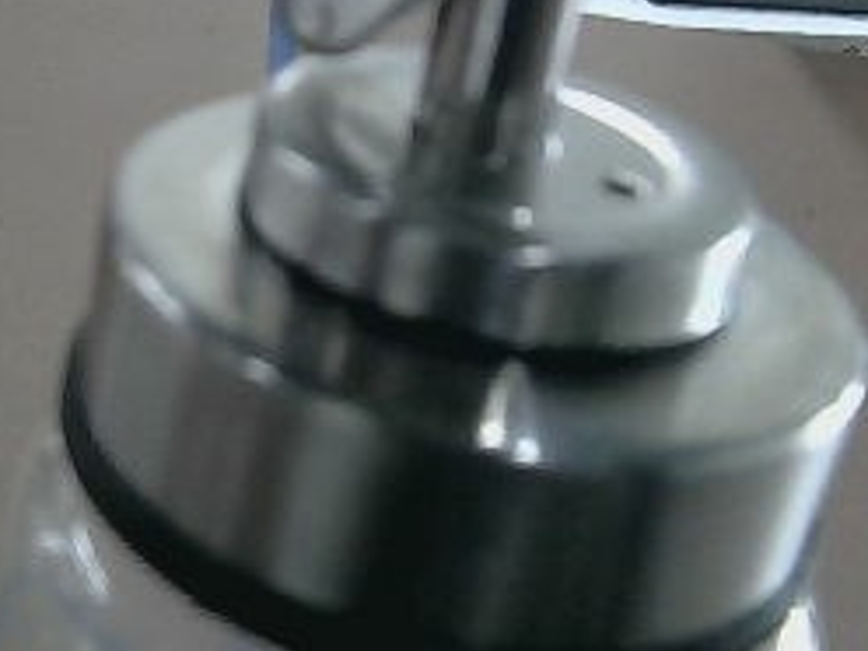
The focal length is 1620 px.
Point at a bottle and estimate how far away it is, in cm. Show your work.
Location: (407, 642)
Opposite edges: (103, 245), (867, 367)
Apparent span = √((867 − 103)² + (367 − 245)²) = 774 px
True span ≈ 4.8 cm
Distance = focal length × true span / apparent span = 1620 × 4.8 / 774 = 10.0 cm
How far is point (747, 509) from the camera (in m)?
0.094
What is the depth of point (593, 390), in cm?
9.3
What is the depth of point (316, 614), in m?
0.093
